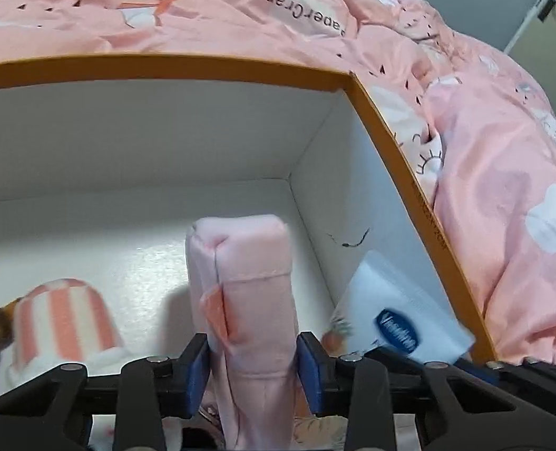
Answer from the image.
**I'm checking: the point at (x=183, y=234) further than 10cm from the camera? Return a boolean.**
true

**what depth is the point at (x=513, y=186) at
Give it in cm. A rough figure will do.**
35cm

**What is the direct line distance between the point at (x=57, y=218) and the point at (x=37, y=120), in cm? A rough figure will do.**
7cm

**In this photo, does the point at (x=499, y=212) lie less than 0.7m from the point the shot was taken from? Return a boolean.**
true

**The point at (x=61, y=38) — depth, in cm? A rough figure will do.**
29cm

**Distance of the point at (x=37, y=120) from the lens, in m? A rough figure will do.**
0.18m

